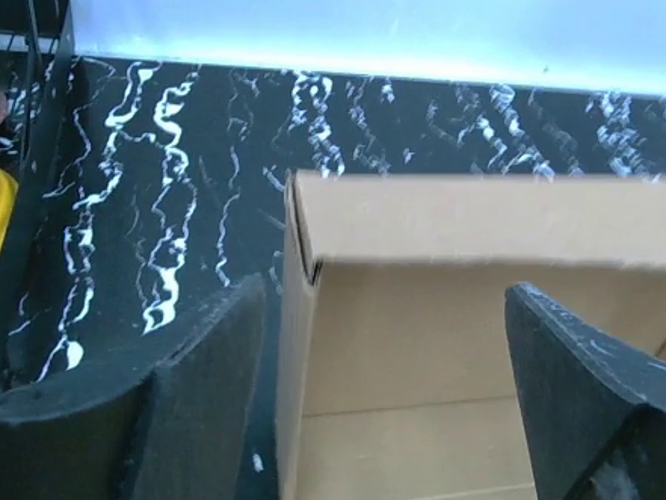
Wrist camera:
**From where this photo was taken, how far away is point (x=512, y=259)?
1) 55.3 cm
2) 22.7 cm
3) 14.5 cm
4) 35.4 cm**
2

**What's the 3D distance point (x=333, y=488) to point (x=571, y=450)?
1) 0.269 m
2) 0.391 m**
1

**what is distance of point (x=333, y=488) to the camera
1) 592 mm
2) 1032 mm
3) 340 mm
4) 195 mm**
3

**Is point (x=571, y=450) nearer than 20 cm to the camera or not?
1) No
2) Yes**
2

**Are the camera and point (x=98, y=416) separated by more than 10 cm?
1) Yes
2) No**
2

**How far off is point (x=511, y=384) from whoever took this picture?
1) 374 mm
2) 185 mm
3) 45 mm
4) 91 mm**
1

